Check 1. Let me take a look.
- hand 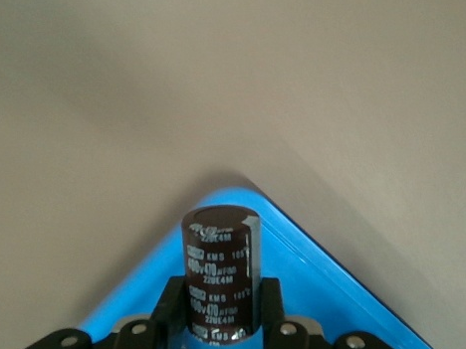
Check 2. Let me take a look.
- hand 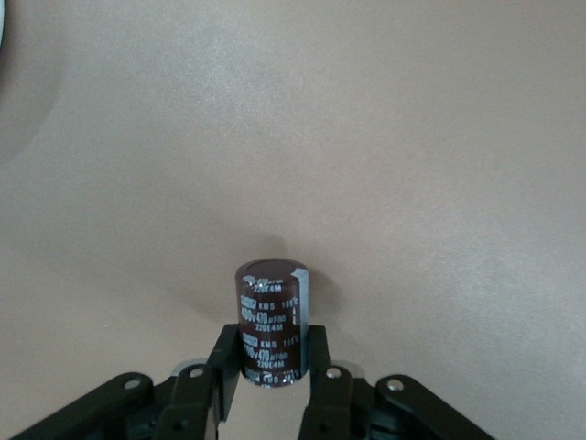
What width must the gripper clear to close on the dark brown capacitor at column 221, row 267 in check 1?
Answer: That'd be about 28 millimeters.
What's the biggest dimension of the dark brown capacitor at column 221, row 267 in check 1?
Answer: My estimate is 53 millimeters.
